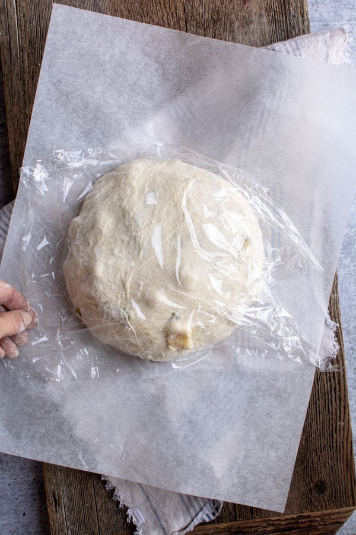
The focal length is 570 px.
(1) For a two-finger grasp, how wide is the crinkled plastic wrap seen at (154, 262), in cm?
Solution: 26.7 centimeters
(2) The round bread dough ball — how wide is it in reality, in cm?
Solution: 17.8 centimeters
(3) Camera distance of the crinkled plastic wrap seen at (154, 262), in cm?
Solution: 49.8 centimeters
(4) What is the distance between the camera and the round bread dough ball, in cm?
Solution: 49.9 centimeters
